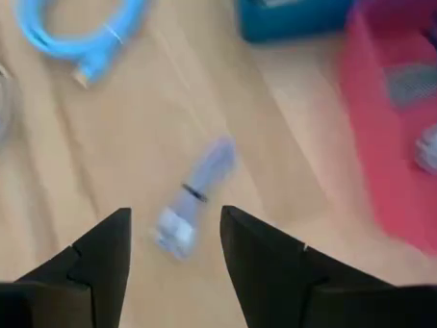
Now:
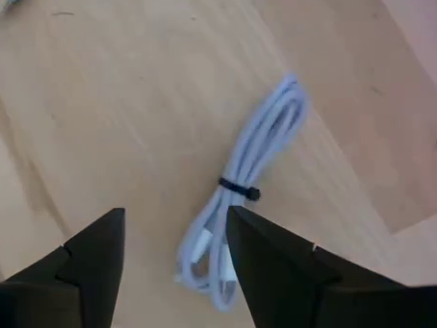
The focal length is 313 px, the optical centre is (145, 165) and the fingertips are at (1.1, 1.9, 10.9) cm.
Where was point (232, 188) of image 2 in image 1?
[189, 189]
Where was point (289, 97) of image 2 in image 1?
[226, 143]
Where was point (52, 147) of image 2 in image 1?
[98, 161]
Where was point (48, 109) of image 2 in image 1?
[100, 140]
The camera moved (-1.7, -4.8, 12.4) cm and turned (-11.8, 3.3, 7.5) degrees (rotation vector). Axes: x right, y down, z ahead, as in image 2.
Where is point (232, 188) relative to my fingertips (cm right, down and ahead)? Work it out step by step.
In image 1: (189, 189)
Lens distortion: small
Without the rotation = (189, 189) rotated by (11.8, -3.3, -7.5) degrees = (170, 120)
Shift in y = 120 - 188 = -68 px
Pixels from centre = 120 - 165 = -45 px
Depth = (focal length × move down - pixels from centre × move ahead) / shift = (313 × (-4.8) - (-45) × 12.4) / (-68) = (-1502.4 - (-558)) / (-68) = -944.4 / (-68) = 13.9 cm
Right of the camera = (x - centre x) × depth / focal length = (232 - 145) × 13.9 / 313 = 3.9 cm
Down from the camera = (y - centre y) × depth / focal length = (188 - 165) × 13.9 / 313 = 1.0 cm
From the fingertips = (right, down, depth) - fingertips = (3.9, 1.0, 13.9) - (1.1, 1.9, 10.9) = (2.8, -0.9, 3.0) cm
Is that point where the fingertips would close? no
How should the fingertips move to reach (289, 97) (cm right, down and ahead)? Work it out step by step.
In image 1: (226, 143)
Lens distortion: small
Without the rotation = (226, 143) rotated by (11.8, -3.3, -7.5) degrees = (202, 68)
Shift in x = 202 - 289 = -87 px
Pixels from centre = 202 - 145 = 57 px
Depth = (focal length × move right - pixels from centre × move ahead) / shift = (313 × (-1.7) - 57 × 12.4) / (-87) = (-532.1 - 706.8) / (-87) = -1238.9 / (-87) = 14.2 cm
Right of the camera = (x - centre x) × depth / focal length = (289 - 145) × 14.2 / 313 = 6.5 cm
Down from the camera = (y - centre y) × depth / focal length = (97 - 165) × 14.2 / 313 = -3.1 cm
From the fingertips = (right, down, depth) - fingertips = (6.5, -3.1, 14.2) - (1.1, 1.9, 10.9) = (5.4, -5.0, 3.3) cm
Is that point where the fingertips would close? no
